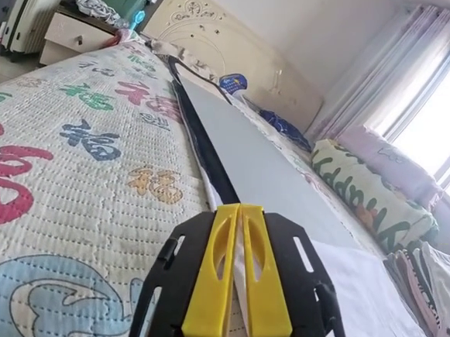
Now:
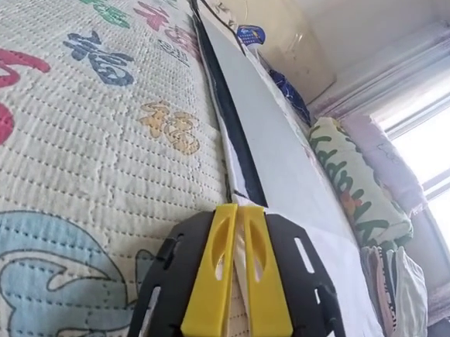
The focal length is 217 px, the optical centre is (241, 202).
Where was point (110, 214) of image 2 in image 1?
[109, 255]
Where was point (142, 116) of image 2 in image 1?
[130, 180]
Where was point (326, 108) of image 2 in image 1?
[322, 131]
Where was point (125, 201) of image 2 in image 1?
[120, 245]
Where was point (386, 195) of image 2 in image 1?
[400, 196]
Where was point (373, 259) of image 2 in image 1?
[401, 263]
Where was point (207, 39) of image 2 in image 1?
[188, 99]
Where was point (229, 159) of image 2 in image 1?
[212, 201]
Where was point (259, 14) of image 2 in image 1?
[235, 61]
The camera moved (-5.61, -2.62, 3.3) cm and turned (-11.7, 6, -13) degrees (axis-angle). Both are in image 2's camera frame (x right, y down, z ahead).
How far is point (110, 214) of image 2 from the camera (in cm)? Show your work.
In image 1: (109, 255)
Lens distortion: too large to triangulate
Depth by eye ~ 13.7 cm
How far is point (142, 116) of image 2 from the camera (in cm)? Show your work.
In image 1: (130, 180)
Lens distortion: too large to triangulate
Depth by eye ~ 21.2 cm
